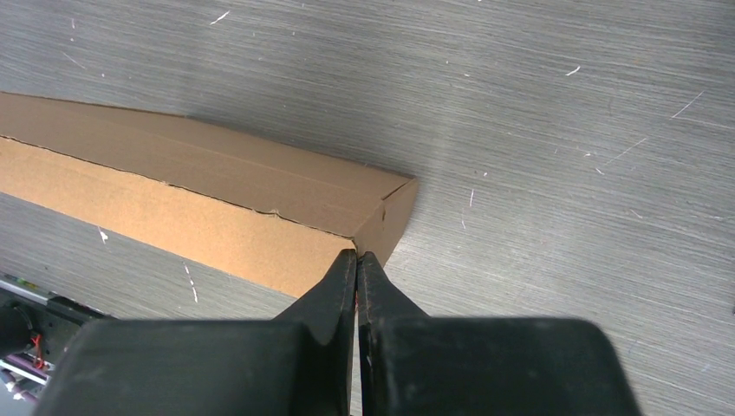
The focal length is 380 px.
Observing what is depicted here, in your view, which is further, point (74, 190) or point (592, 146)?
point (592, 146)

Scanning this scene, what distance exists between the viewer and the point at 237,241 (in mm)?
195

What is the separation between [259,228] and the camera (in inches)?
7.36

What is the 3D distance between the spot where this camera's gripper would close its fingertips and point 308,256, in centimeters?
4.1

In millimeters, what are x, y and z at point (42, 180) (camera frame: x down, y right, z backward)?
(-19, -191, -220)

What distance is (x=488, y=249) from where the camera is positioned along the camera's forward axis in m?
0.355

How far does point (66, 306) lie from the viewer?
0.481 meters

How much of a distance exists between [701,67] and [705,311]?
0.206 meters

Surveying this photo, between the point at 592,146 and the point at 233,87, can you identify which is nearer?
the point at 592,146

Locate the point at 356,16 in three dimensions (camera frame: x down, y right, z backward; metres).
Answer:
(-0.185, -0.006, -0.352)

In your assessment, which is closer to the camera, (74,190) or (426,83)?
(74,190)

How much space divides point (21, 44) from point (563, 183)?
61.8cm

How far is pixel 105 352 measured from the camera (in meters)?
0.032

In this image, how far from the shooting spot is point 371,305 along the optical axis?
88 millimetres

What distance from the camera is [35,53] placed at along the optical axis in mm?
438

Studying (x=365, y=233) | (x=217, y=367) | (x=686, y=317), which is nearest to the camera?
(x=217, y=367)

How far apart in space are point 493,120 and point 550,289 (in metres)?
0.165

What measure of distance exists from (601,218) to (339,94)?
10.50 inches

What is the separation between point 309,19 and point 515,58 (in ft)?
0.641

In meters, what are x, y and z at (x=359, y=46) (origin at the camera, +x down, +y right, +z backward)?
(-0.158, -0.003, -0.355)

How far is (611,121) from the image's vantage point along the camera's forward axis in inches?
12.49

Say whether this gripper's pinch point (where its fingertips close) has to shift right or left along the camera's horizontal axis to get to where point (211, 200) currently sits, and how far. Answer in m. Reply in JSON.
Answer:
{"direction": "left", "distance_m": 0.074}

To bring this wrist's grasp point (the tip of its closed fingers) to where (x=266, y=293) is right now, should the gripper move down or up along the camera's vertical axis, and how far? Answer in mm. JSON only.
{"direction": "down", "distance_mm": 71}

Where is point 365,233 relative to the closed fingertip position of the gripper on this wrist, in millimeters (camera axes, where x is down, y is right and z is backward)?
(-8, 4, -37)

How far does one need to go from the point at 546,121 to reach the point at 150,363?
36.0 centimetres

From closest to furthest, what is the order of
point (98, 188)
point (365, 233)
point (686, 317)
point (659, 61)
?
point (365, 233), point (98, 188), point (659, 61), point (686, 317)

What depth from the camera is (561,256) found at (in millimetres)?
342
